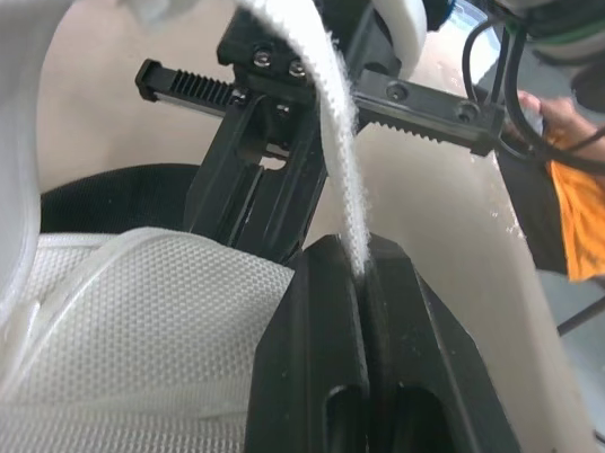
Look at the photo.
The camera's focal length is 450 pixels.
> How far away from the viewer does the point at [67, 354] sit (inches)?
3.2 in.
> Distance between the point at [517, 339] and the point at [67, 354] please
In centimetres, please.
20.3 cm.
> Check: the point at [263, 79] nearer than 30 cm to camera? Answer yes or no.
Yes.
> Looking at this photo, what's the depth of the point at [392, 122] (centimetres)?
11.8 cm.
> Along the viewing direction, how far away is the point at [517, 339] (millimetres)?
215 mm.
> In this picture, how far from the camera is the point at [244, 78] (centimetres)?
12.5 cm.
